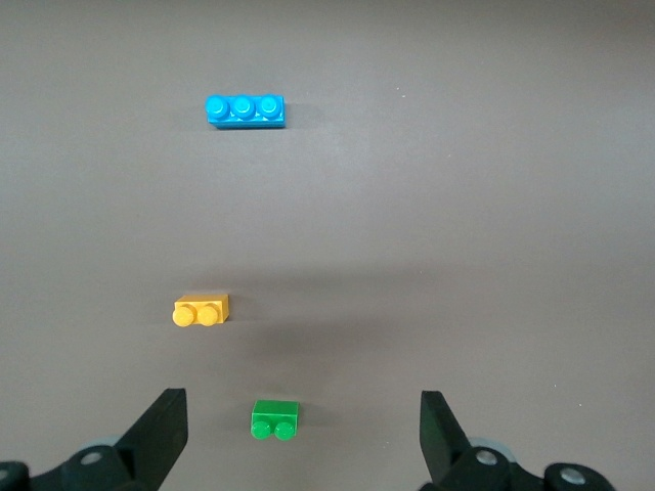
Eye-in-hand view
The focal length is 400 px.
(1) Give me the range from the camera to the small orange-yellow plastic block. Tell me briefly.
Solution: The small orange-yellow plastic block has a depth from the camera of 20.0 inches.
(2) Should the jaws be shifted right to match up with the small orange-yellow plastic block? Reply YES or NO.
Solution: NO
